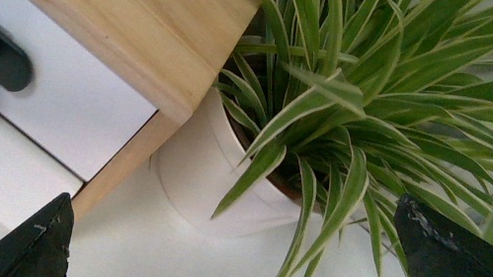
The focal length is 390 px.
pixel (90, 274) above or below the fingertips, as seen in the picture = below
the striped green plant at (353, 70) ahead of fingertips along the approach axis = 16.4cm
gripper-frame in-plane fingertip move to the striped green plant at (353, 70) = 9.6cm to the right, then 3.5cm down
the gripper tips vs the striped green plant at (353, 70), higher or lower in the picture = lower
